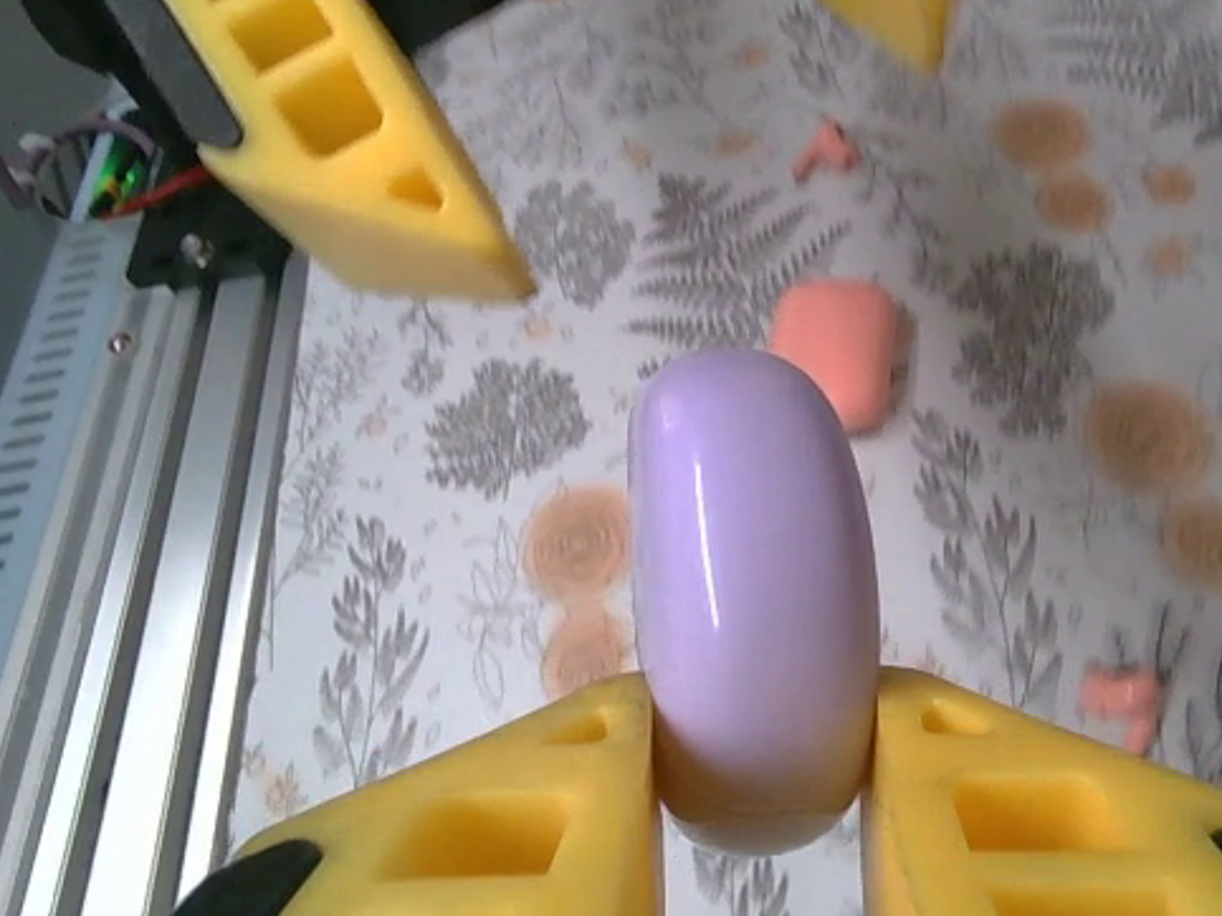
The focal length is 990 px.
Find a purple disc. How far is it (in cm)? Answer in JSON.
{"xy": [747, 552], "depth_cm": 8.0}
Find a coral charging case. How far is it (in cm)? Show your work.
Pixel: (841, 347)
Edges: (798, 287), (895, 390)
Size in the image = sqrt((895 - 798)^2 + (390 - 287)^2) = 141 px
Physical size ≈ 5.3 cm
Distance from the camera = focal length * physical size / size in the image = 990 * 5.3 / 141 = 37.2 cm
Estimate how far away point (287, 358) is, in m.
0.41
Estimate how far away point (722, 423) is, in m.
0.09
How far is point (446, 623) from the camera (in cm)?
32.8
